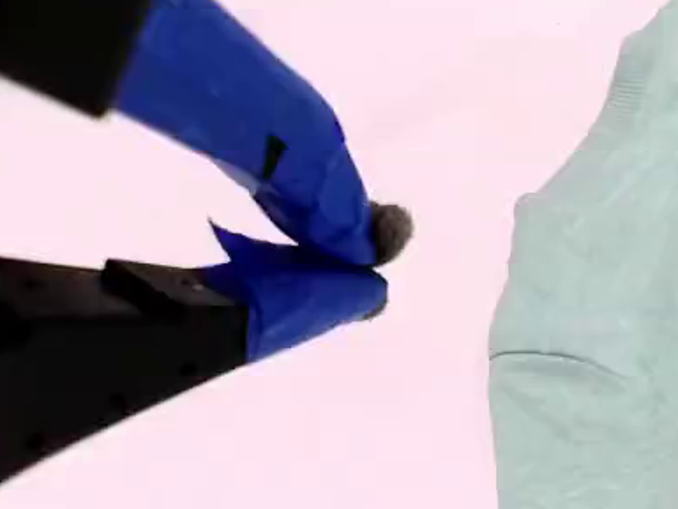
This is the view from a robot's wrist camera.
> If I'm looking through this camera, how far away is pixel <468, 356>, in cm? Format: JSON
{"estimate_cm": 19.1}
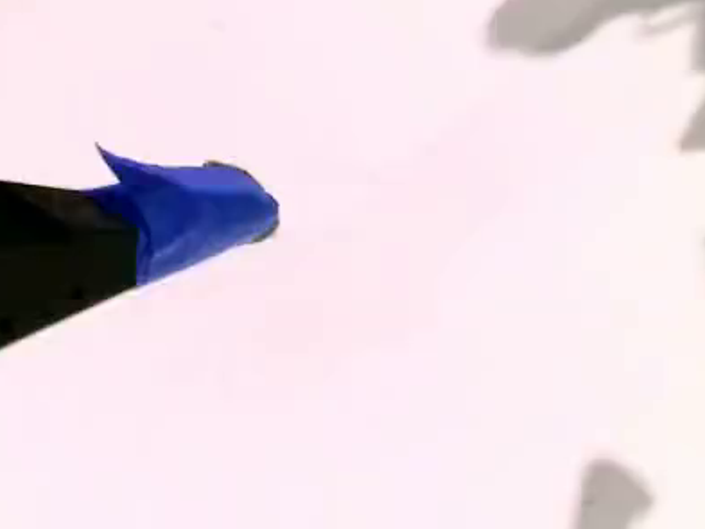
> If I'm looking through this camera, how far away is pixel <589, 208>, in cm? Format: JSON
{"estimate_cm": 17.0}
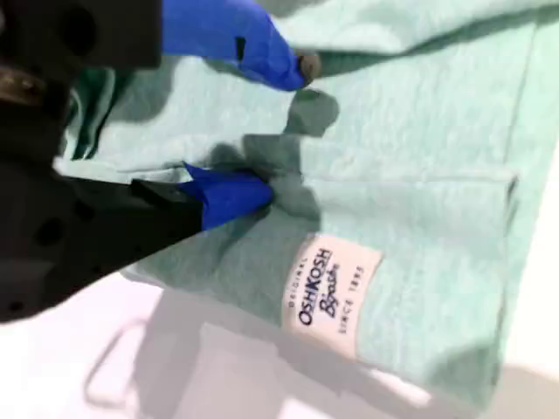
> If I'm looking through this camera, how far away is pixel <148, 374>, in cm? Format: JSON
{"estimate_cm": 11.6}
